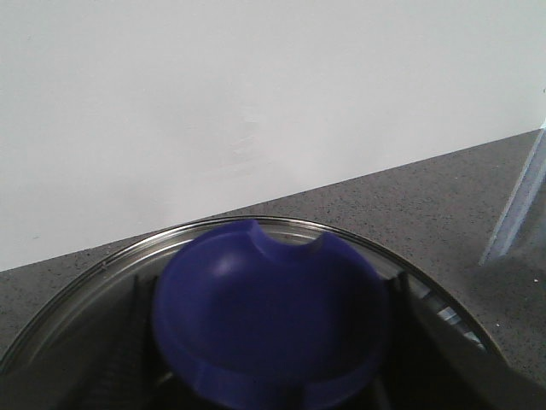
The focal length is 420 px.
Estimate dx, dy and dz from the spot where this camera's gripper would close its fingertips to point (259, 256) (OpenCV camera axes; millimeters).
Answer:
(-4, -13, 5)

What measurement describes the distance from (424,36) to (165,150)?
0.288 metres

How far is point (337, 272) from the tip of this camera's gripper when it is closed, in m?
0.020

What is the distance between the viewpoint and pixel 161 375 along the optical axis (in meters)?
0.104

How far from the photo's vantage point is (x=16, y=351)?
138 millimetres

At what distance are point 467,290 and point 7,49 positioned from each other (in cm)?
40.2

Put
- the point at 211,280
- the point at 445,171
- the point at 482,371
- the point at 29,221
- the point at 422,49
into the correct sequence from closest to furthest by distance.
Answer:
the point at 482,371
the point at 211,280
the point at 29,221
the point at 422,49
the point at 445,171

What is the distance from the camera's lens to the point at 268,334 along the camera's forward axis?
0.107m

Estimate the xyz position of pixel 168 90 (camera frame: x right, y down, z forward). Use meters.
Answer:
(-0.084, -0.079, 0.339)

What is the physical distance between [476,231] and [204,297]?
1.328 ft

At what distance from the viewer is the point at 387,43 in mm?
420

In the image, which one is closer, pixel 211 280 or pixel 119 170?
pixel 211 280

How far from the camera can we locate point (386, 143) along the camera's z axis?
1.634ft

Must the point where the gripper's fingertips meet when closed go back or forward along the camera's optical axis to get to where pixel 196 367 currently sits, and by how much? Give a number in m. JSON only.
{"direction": "back", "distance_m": 0.028}

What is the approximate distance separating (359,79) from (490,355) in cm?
37.5

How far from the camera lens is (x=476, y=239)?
0.433m

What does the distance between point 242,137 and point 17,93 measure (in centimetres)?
18.1

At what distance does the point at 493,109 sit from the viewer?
56.4 cm

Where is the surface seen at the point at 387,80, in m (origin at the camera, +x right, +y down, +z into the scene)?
(0.121, -0.113, 0.446)

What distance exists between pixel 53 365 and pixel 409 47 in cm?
44.2

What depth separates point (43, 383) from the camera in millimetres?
64

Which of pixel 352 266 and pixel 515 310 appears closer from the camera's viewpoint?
pixel 352 266

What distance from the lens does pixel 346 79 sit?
1.373 ft

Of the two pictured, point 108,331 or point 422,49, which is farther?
point 422,49

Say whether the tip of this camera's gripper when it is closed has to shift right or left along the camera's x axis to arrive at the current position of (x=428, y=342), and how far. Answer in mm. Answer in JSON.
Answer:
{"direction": "right", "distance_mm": 34}

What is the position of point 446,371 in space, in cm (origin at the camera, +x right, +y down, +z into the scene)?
(3.5, 3.7, 8.5)

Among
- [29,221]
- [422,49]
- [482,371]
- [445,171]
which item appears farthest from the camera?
[445,171]
